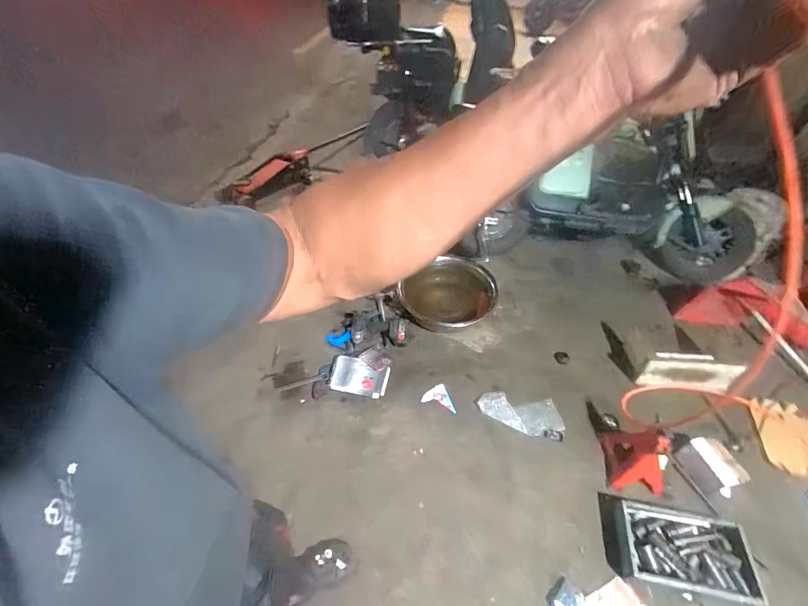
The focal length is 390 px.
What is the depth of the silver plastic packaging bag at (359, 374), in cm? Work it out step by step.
Opposite edges: (331, 370), (387, 383)
True span ≈ 22.8 cm
Span in pixels = √((387 - 331)² + (383 - 370)²) = 57 px
Distance from the camera = focal length × true span / span in pixels = 390 × 22.8 / 57 = 156.0 cm
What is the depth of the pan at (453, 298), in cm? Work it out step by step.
Opposite edges: (410, 320), (488, 270)
True span ≈ 42.9 cm
Span in pixels = √((488 - 410)² + (320 - 270)²) = 93 px
Distance from the camera = focal length × true span / span in pixels = 390 × 42.9 / 93 = 179.9 cm
